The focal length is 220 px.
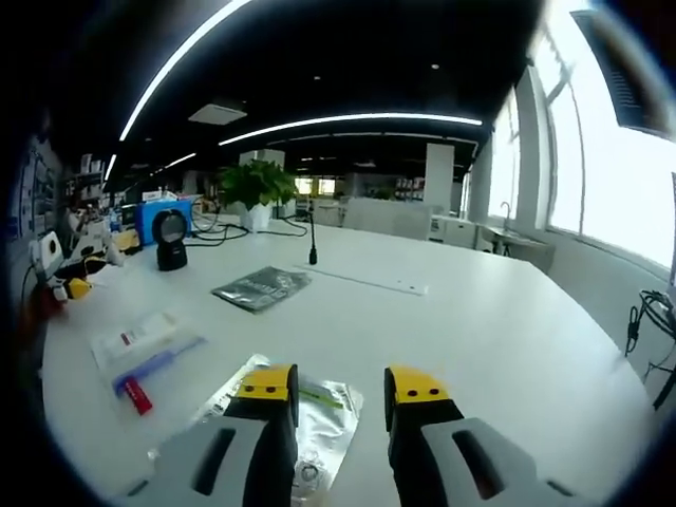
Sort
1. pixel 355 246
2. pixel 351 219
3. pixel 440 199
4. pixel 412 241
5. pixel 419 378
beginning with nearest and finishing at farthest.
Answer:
1. pixel 419 378
2. pixel 355 246
3. pixel 412 241
4. pixel 351 219
5. pixel 440 199

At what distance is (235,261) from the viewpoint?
49.0 centimetres

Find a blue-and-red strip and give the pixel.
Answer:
[144, 369]

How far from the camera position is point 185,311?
25.9cm

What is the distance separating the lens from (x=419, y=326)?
0.952ft

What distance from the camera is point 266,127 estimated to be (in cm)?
385.0

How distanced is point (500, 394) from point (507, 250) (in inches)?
63.56

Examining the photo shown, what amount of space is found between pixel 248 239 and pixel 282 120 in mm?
4230

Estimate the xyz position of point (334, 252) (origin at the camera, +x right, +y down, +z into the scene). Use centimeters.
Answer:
(-4.8, -2.3, 62.8)

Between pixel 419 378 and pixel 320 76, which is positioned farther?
pixel 320 76

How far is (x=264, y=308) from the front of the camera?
0.304 m

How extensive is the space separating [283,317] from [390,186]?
17.696ft

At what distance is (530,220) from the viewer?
5.209ft

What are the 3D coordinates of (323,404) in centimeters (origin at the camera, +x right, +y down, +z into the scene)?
(-2.3, 11.6, 15.5)

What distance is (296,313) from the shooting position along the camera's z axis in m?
0.304

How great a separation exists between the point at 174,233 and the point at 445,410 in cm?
54.9

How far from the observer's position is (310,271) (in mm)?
468

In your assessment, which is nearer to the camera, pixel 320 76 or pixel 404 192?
pixel 320 76
